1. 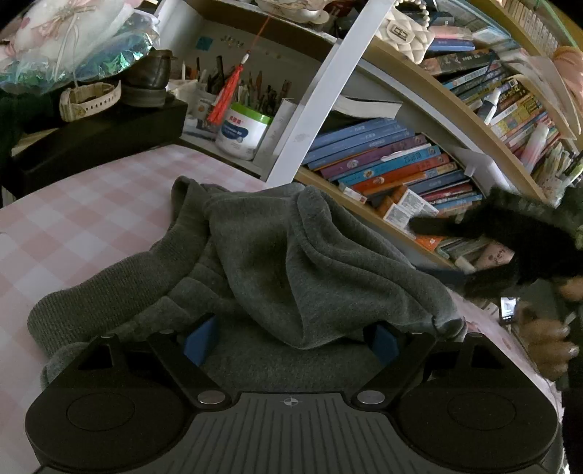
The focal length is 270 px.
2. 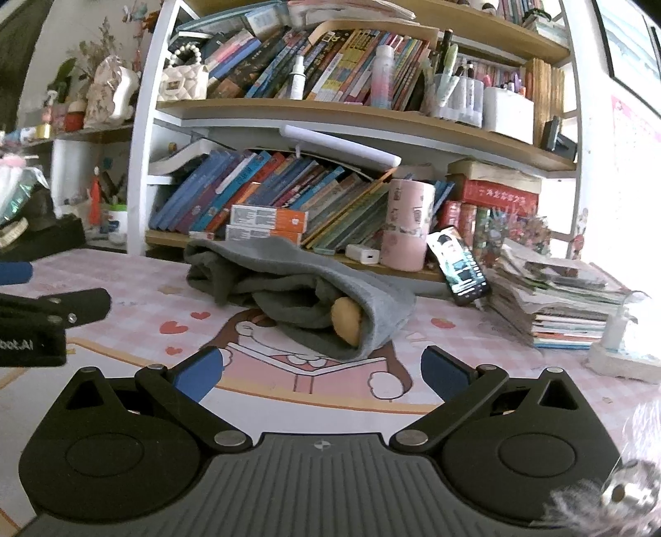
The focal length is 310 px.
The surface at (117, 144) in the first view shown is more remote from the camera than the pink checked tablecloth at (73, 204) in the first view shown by 0.101 m.
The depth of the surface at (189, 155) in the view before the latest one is 0.392 m.
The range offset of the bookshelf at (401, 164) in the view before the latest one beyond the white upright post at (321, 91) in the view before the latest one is 0.126 m.
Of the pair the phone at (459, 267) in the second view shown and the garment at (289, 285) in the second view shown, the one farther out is the phone.
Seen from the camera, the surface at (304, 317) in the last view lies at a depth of 0.323 m.
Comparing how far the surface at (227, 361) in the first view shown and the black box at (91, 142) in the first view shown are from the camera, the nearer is the surface at (227, 361) in the first view shown.
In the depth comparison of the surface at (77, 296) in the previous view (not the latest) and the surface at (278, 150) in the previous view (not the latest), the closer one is the surface at (77, 296) in the previous view (not the latest).
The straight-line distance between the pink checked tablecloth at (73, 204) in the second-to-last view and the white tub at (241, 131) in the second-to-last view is 0.363 m.
